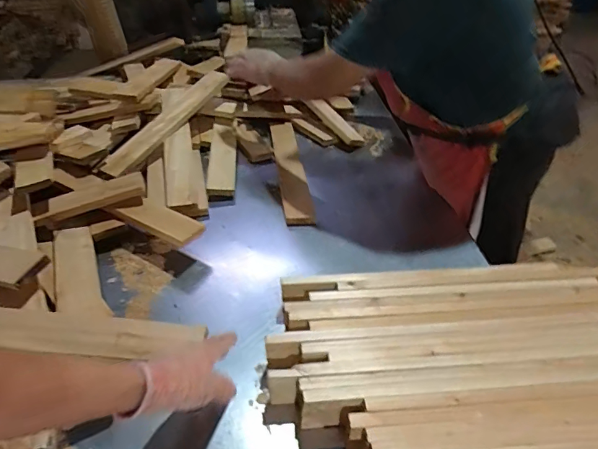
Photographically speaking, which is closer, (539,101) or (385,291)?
(385,291)

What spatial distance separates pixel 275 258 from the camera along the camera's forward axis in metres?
0.937

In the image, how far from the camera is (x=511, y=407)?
1.864 feet

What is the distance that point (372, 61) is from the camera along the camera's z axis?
3.151 feet

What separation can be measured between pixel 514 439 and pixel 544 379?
0.111 meters

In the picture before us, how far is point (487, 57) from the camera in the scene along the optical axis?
3.395ft

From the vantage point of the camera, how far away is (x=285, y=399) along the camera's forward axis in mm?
637

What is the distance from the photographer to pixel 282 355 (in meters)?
0.652

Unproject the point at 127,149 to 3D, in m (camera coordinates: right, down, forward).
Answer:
(-0.425, -0.185, 1.086)

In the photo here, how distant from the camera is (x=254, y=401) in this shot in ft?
2.097

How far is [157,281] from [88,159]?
381 millimetres

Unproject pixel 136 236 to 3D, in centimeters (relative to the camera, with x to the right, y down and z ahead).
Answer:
(-33.8, 2.5, 90.8)

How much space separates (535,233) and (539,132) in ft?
4.614

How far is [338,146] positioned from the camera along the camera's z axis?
4.248ft

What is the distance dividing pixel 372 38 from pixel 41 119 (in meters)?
0.805

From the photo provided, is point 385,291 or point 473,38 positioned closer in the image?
point 385,291

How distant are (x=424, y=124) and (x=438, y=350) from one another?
553 mm

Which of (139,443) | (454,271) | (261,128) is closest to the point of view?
(139,443)

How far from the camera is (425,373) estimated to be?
23.95 inches

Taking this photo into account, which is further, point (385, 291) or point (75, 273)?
point (75, 273)

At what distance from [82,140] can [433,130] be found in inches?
33.58

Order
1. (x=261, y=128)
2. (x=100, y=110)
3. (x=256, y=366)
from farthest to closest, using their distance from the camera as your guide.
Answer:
(x=261, y=128)
(x=100, y=110)
(x=256, y=366)

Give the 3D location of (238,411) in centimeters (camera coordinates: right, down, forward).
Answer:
(-8.6, 26.8, 62.8)
